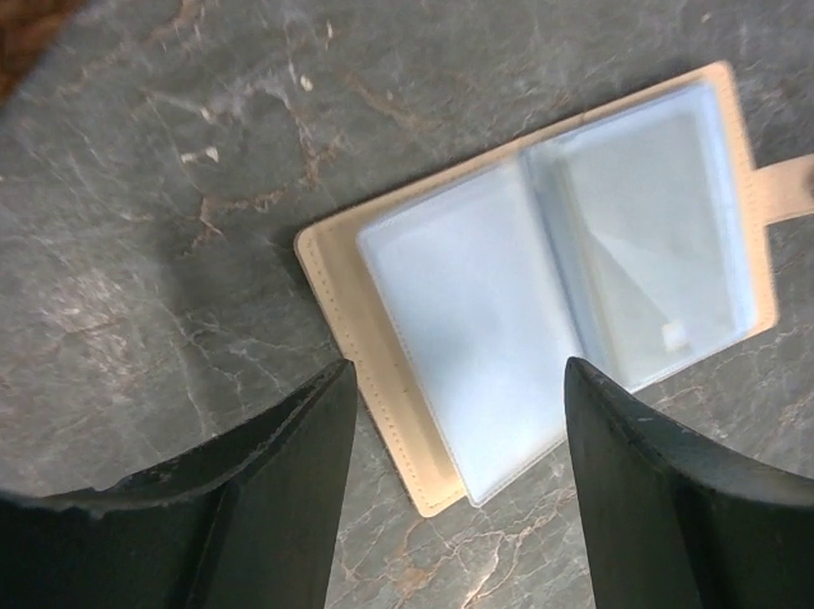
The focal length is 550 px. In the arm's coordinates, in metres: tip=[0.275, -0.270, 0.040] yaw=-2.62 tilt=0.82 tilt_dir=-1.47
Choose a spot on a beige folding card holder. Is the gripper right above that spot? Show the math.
Beige folding card holder: at (775, 188)
Spot straight below the gripper: (431, 355)
Error right in the image: about 0.140 m
Error up in the image: about 0.052 m
Image right, in the arm's axes = (cos(yaw), sin(yaw)) = (cos(-2.62), sin(-2.62)) = (-0.867, -0.498)
Image up, in the arm's axes = (-sin(yaw), cos(yaw)) = (0.498, -0.867)
Move = error right * image right + error up * image up = 0.140 * (-0.867, -0.498) + 0.052 * (0.498, -0.867) = (-0.095, -0.115) m
Target = tip + move = (0.275, -0.270) + (-0.095, -0.115) = (0.180, -0.385) m
Length of the move = sqrt((-0.095)^2 + (-0.115)^2) = 0.149 m
Lined up (within 0.02 m)? 0.149 >= 0.02, so no
